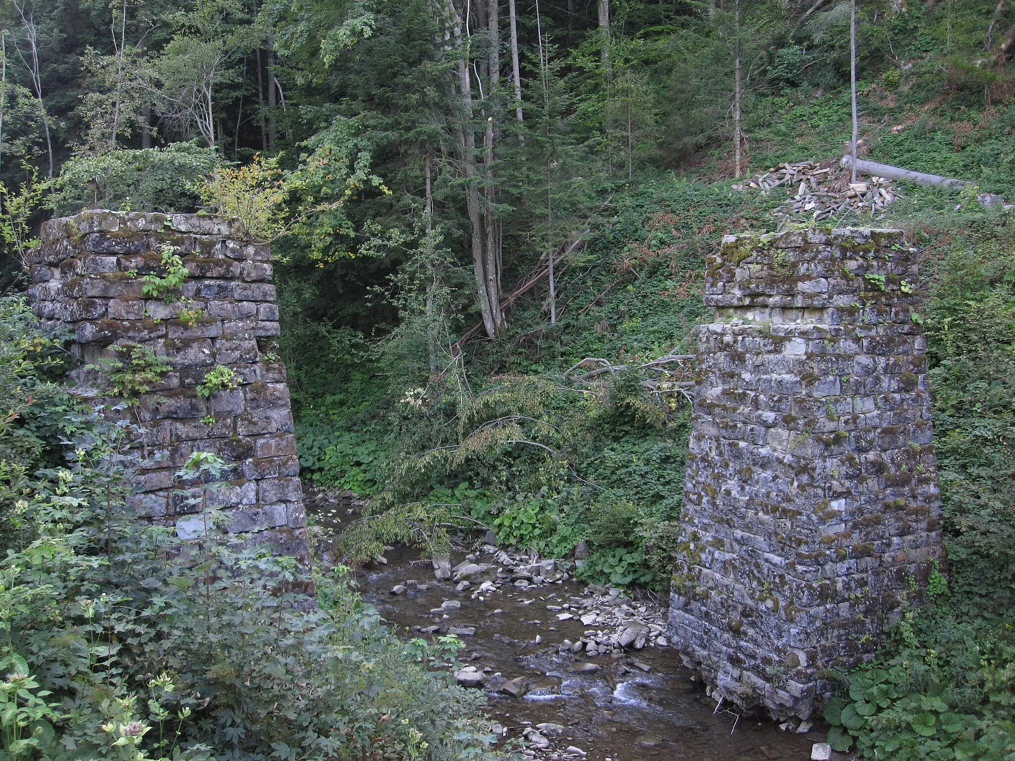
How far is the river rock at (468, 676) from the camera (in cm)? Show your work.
Opposite edges: (455, 676), (485, 676)
Actual span ≈ 29.6 cm
Span in pixels = 485 − 455 = 30 px
Focal length ≈ 660 px
Distance from the camera = focal length × actual span ÷ span in pixels = 660 × 29.6 ÷ 30 = 651.2 cm
